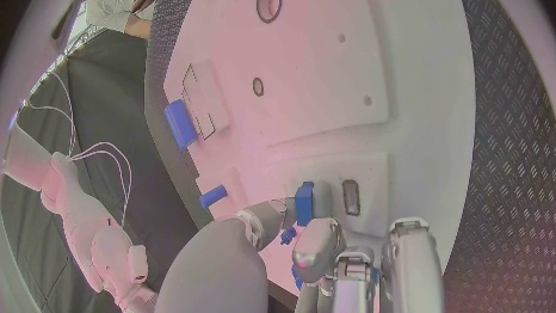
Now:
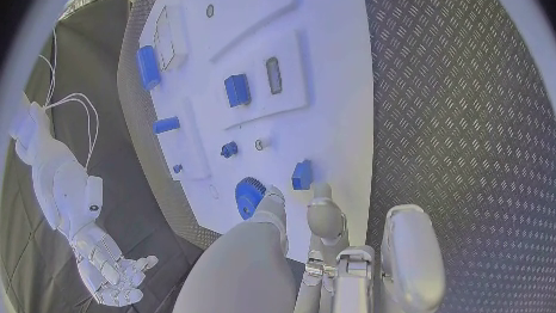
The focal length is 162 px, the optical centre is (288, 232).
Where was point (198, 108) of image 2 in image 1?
[249, 183]
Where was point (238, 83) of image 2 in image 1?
[308, 197]
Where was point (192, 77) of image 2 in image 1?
[239, 150]
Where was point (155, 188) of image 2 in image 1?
[196, 220]
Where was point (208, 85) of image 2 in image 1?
[261, 167]
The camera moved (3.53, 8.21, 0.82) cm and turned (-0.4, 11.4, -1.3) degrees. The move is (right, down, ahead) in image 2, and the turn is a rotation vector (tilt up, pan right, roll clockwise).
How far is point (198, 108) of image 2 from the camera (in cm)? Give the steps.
Match in image 1: (249, 183)
Lens distortion: too large to triangulate
Depth ≈ 17.4 cm
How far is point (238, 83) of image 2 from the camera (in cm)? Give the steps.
Match in image 1: (308, 197)
Lens distortion: too large to triangulate
Depth ≈ 11.5 cm
